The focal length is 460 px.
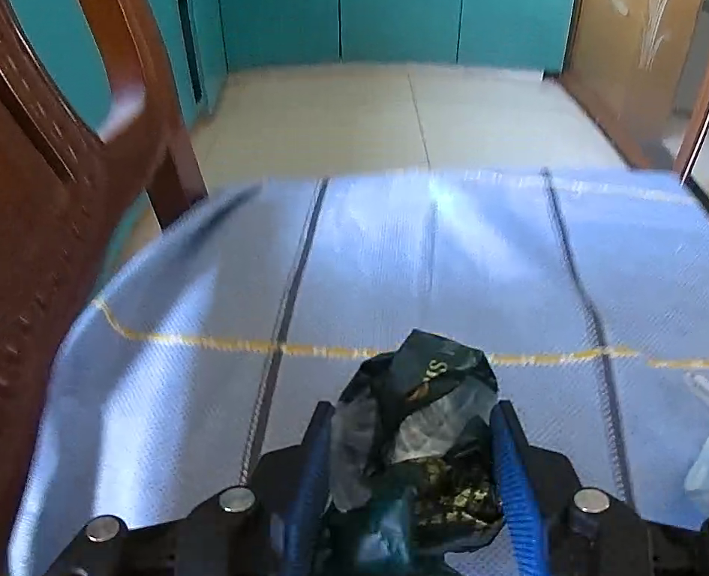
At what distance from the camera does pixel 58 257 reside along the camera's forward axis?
0.538 ft

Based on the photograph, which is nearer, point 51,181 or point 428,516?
point 428,516

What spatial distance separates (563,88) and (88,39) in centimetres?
154.5

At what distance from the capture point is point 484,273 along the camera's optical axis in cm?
25.3

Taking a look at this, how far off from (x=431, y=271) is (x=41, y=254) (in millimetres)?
200

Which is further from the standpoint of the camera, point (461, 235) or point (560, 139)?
point (560, 139)

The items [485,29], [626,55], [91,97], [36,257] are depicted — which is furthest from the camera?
[485,29]

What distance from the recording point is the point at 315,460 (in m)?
0.091

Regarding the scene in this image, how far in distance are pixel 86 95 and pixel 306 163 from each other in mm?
590

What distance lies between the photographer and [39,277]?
0.152m

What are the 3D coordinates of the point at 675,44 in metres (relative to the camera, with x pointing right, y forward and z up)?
(0.771, 0.821, 0.622)

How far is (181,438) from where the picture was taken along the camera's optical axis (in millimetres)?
199

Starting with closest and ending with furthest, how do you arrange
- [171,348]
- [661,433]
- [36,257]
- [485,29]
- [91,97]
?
[36,257] < [661,433] < [171,348] < [91,97] < [485,29]

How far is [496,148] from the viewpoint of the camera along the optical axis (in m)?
1.183

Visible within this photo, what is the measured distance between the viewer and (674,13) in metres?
0.795

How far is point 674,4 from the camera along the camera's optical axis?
783 mm

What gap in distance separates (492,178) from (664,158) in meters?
0.978

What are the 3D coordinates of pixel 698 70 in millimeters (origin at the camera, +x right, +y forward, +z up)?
(808, 795, 543)

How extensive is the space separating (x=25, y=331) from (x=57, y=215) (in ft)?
0.174

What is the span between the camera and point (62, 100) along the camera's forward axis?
16.6 cm

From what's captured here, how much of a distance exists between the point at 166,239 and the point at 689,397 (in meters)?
0.306

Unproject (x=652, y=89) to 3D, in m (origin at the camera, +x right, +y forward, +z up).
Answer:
(0.779, 0.966, 0.547)

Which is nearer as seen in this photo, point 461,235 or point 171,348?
point 171,348
